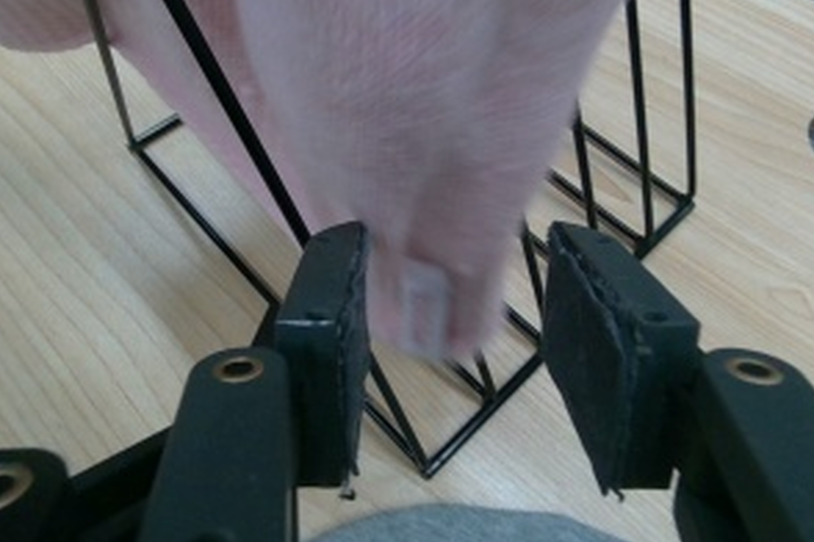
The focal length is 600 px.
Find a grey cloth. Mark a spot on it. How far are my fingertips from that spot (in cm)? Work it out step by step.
Where the fingertips would meet: pixel (453, 278), depth ≈ 11.2 cm
Grey cloth: pixel (433, 532), depth ≈ 18.6 cm
Forward = object depth − fingertip depth = 18.6 − 11.2 = 7.4 cm
Right of the fingertips ≈ 0.0 cm
Down from the fingertips ≈ 8.5 cm
Total distance = √(forward² + right² + down²) = √(7.4² + 0.0² + 8.5²) = 11.3 cm
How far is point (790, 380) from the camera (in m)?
0.068
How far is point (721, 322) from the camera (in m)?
0.229
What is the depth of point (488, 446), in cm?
20.5
